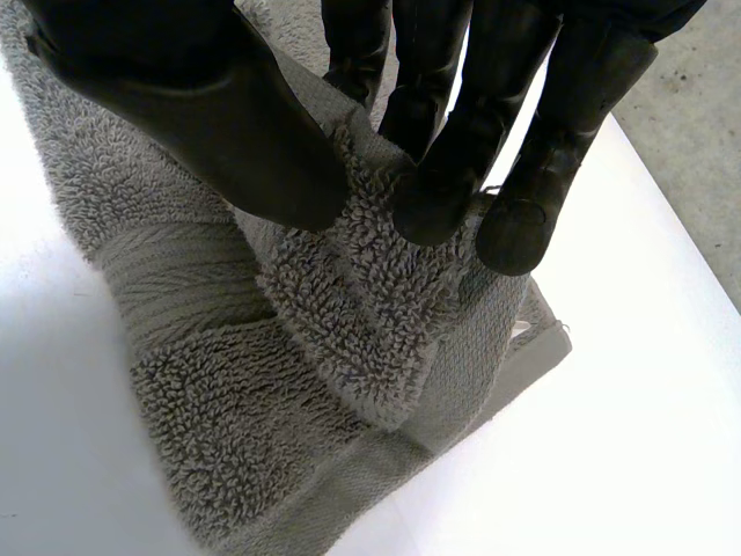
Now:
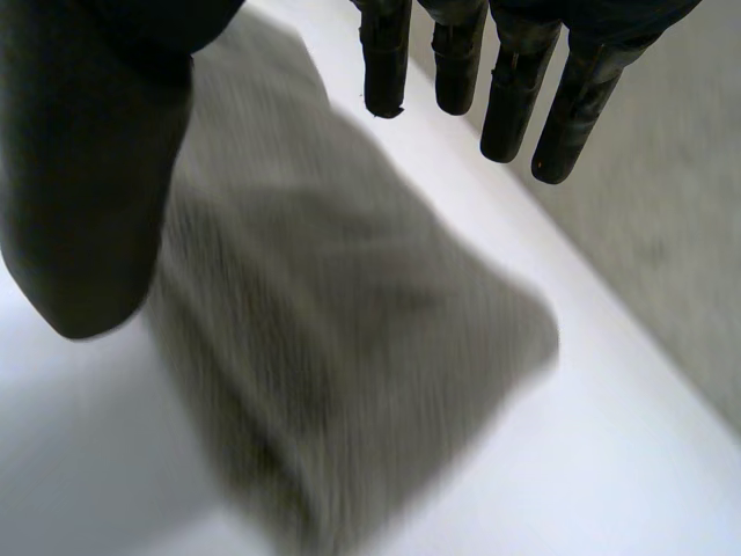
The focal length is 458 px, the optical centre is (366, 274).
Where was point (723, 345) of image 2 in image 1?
[740, 198]
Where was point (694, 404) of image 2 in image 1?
[689, 254]
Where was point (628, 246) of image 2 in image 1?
[658, 84]
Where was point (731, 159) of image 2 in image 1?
out of view
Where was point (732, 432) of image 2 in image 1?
[727, 290]
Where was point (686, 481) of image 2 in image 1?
[635, 292]
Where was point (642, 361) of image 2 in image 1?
[637, 199]
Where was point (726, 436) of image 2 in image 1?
[717, 289]
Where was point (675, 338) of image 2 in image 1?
[689, 190]
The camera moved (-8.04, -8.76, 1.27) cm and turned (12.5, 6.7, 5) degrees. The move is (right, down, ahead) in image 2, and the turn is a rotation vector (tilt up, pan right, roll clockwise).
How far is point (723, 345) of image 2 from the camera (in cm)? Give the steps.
In image 1: (740, 198)
Lens distortion: small
With the camera's turn undone = (740, 198) rotated by (-12.5, -6.7, -5) degrees = (650, 274)
Shift in x = 650 - 723 = -73 px
Pixels from centre = 650 - 366 = 284 px
Depth = (focal length * move right - pixels from centre * move ahead) / shift = (458 * (-8.04) - 284 * 1.27) / (-73) = (-3682.32 - 360.68) / (-73) = -4043 / (-73) = 55.4 cm
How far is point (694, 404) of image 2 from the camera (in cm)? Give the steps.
In image 1: (689, 254)
Lens distortion: small
With the camera's turn undone = (689, 254) rotated by (-12.5, -6.7, -5) degrees = (618, 328)
Shift in x = 618 - 694 = -76 px
Pixels from centre = 618 - 366 = 252 px
Depth = (focal length * move right - pixels from centre * move ahead) / shift = (458 * (-8.04) - 252 * 1.27) / (-76) = (-3682.32 - 320.04) / (-76) = -4002.36 / (-76) = 52.7 cm
